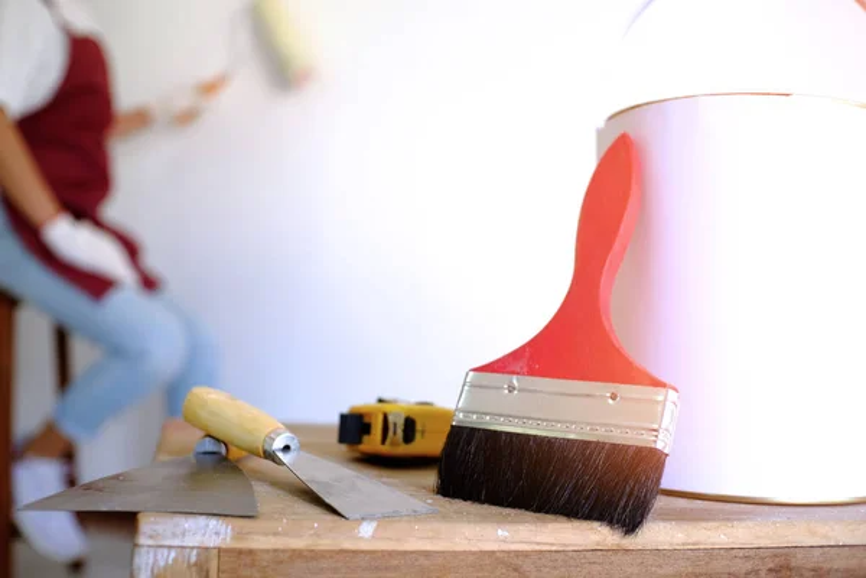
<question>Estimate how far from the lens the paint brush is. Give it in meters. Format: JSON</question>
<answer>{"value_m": 0.636}</answer>
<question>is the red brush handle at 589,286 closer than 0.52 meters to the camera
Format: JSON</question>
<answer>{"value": false}</answer>
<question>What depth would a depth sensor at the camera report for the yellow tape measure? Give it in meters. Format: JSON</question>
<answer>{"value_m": 0.784}</answer>
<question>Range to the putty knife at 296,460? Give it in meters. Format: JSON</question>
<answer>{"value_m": 0.655}</answer>
